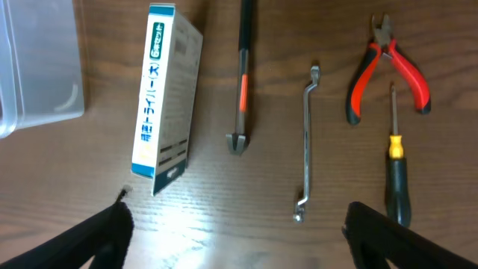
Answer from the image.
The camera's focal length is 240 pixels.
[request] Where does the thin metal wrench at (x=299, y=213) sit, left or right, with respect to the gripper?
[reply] Right
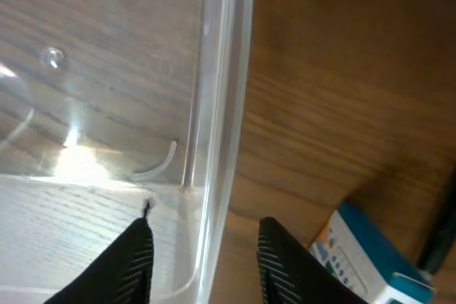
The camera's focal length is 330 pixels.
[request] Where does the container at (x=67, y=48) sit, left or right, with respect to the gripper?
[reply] Left
